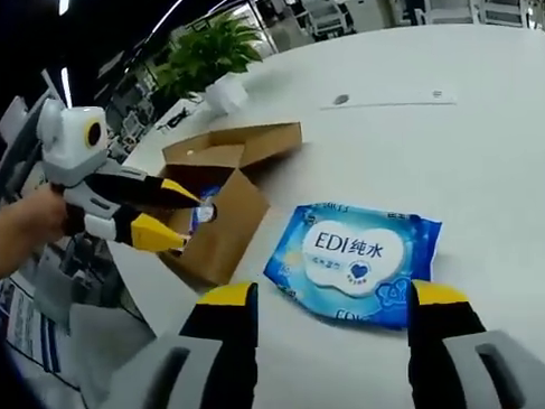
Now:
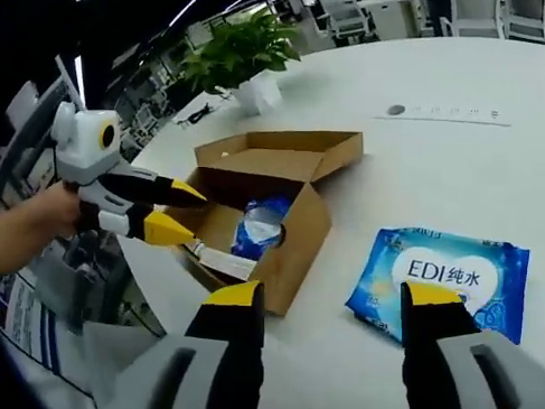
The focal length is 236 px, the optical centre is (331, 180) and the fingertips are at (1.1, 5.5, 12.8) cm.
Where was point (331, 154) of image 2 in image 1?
[256, 142]
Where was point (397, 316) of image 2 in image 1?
[304, 284]
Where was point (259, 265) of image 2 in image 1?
[193, 236]
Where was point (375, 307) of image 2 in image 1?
[286, 275]
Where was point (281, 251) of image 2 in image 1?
[213, 227]
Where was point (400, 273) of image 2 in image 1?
[309, 245]
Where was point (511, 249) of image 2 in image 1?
[419, 221]
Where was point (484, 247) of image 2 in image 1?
[390, 219]
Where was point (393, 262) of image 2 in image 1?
[305, 235]
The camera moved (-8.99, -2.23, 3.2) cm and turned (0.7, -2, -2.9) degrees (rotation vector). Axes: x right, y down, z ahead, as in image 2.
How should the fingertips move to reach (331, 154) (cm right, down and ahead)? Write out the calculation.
Same point in image 1: (256, 142)
Lens distortion: small
Corrected for the turn = (256, 142) rotated by (-0.7, 2, 2.9) degrees = (267, 142)
Parallax in x = 267 - 331 = -64 px
Pixels from centre = 267 - 331 = -64 px
Depth = (focal length * move right - pixels from centre * move ahead) / parallax = (236 * (-8.99) - (-64) * 3.2) / (-64) = (-2121.64 - (-204.8)) / (-64) = -1916.84 / (-64) = 30.0 cm
Right of the camera = (x - centre x) * depth / focal length = (331 - 331) * 30.0 / 236 = 0.0 cm
Down from the camera = (y - centre y) * depth / focal length = (154 - 180) * 30.0 / 236 = -3.3 cm
Offset = (right, down, depth) - fingertips = (0.0, -3.3, 30.0) - (1.1, 5.5, 12.8) = (-1.1, -8.8, 17.2) cm
Between the fingers? no
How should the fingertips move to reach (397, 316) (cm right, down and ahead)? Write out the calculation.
Same point in image 1: (304, 284)
Lens distortion: too large to triangulate
Depth by eye: about 19.4 cm
Right of the camera: about 6.4 cm
Down from the camera: about 13.1 cm
Offset = (right, down, depth) - fingertips = (6.4, 13.1, 19.4) - (1.1, 5.5, 12.8) = (5.3, 7.6, 6.6) cm
Between the fingers? no
